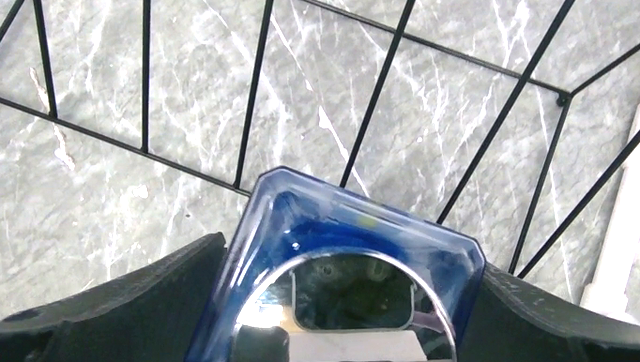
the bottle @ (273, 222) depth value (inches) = 4.6
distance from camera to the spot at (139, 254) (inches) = 14.4
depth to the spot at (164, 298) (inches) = 4.1
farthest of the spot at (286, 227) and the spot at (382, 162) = spot at (382, 162)
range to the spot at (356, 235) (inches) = 4.7
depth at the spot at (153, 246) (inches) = 14.4
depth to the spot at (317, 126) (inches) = 15.1
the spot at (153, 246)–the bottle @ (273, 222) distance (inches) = 11.2
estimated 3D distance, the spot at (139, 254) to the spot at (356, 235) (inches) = 11.9
